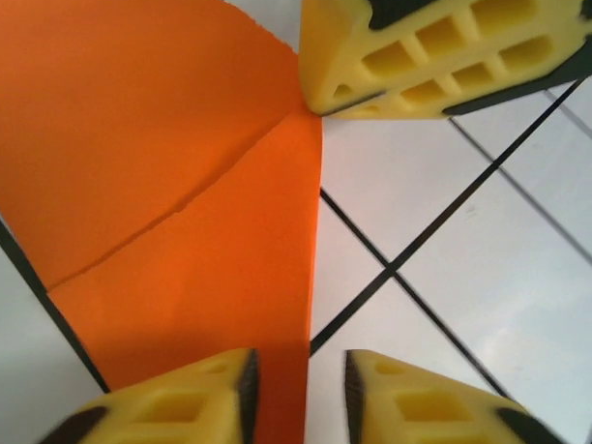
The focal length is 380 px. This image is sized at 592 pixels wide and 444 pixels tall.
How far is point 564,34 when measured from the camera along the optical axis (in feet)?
0.25

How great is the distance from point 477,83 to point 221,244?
0.294ft

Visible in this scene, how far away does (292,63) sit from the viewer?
175mm

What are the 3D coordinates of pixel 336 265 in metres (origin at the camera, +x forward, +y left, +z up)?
(0.145, -0.015, -0.017)

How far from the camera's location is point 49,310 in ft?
0.36

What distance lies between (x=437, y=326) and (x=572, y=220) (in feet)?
0.39

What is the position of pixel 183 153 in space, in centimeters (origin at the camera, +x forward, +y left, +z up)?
(14.1, 4.2, 2.5)

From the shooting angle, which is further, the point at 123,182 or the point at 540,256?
the point at 540,256

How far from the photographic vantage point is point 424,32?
0.268ft

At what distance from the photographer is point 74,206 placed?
12.2cm

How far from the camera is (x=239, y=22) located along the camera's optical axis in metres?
0.18

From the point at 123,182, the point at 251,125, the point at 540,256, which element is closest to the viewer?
the point at 123,182

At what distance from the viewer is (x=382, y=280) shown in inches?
5.85

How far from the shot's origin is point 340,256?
0.15m

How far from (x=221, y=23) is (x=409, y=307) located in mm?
148

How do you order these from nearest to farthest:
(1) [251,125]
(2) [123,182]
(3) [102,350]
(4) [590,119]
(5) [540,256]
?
(3) [102,350] → (2) [123,182] → (1) [251,125] → (5) [540,256] → (4) [590,119]

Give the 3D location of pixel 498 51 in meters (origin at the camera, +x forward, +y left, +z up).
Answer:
(0.083, -0.044, 0.037)

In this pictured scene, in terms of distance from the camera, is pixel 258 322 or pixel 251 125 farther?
pixel 251 125

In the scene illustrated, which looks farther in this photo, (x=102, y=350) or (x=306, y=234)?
(x=306, y=234)

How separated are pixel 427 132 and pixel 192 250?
137 mm

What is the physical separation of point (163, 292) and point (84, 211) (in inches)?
1.46

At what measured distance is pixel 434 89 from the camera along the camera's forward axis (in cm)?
10.0

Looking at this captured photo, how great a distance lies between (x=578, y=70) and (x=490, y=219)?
10.5 cm
